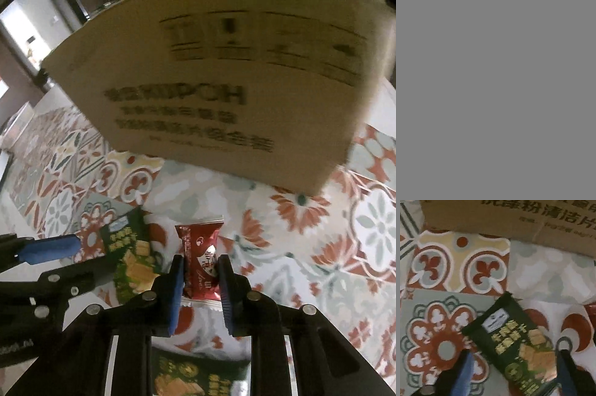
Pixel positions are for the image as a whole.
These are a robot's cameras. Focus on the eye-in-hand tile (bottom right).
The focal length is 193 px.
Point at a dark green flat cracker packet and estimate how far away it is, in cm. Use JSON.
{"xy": [517, 352], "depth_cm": 14.5}
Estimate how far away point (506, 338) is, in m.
0.145
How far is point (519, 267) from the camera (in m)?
0.173
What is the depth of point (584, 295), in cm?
17.8
